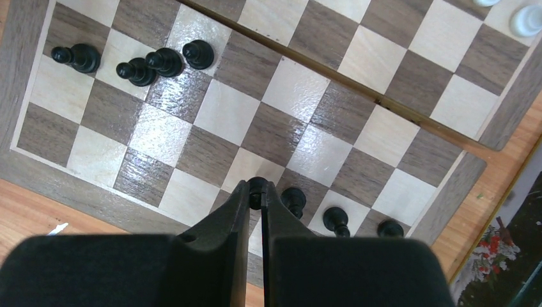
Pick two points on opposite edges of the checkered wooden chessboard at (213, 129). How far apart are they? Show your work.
True size ~ 26.7 cm
Edge pixels: (37, 50), (440, 231)
Size in the image = sqrt((440 - 37)**2 + (231 - 50)**2) = 442 px
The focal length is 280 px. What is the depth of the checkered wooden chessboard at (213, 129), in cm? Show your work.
Depth = focal length * true size / size in the image = 280 * 26.7 / 442 = 16.9 cm
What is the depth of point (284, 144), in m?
0.165
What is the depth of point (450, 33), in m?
0.150
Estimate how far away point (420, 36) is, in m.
0.151
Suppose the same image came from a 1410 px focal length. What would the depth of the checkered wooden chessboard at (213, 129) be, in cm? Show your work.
Depth = focal length * true size / size in the image = 1410 * 26.7 / 442 = 85.2 cm
